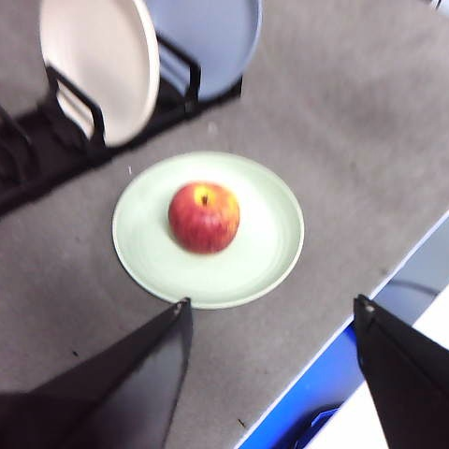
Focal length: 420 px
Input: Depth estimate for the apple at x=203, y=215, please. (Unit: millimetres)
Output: Maybe 407mm.
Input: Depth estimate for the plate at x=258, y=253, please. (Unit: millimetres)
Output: Maybe 458mm.
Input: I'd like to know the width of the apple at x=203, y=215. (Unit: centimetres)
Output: I'd estimate 7.0cm.
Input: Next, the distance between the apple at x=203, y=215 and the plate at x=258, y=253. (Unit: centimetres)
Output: Around 8.3cm, point to point.
